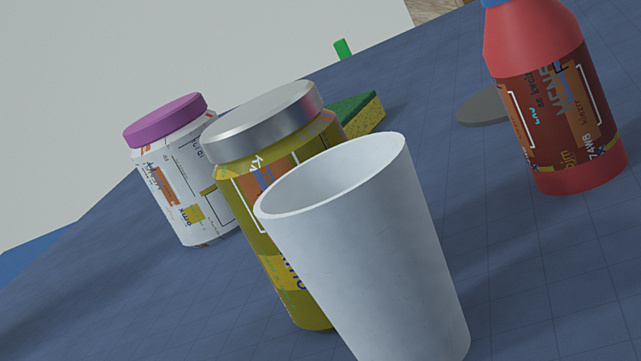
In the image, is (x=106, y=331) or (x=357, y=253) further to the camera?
(x=106, y=331)

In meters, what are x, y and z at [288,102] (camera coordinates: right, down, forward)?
(-0.014, -0.035, 0.323)

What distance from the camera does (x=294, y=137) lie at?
1.069 feet

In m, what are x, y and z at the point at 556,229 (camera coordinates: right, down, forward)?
(0.113, 0.024, 0.347)

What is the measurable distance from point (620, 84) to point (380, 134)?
0.839 ft

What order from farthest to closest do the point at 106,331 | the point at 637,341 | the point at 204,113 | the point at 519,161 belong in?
the point at 204,113, the point at 106,331, the point at 519,161, the point at 637,341

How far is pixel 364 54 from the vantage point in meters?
1.046

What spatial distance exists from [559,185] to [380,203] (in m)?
0.155

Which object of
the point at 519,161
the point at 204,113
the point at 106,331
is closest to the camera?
the point at 519,161

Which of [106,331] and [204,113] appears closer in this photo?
[106,331]

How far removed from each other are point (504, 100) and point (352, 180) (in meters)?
0.109

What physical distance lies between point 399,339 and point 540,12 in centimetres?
17.4

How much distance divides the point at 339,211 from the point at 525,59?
0.491 feet

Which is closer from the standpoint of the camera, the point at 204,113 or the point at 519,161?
the point at 519,161

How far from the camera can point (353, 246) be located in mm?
258

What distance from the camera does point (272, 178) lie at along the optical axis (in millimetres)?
323

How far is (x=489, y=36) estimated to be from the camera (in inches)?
14.16

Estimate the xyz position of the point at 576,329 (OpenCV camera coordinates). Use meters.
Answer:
(0.097, 0.056, 0.273)

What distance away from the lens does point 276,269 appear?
347 millimetres

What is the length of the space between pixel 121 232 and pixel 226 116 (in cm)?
42.8

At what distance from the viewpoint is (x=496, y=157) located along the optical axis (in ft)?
1.516

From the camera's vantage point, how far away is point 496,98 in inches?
21.99

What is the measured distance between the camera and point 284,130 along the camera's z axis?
1.056 ft
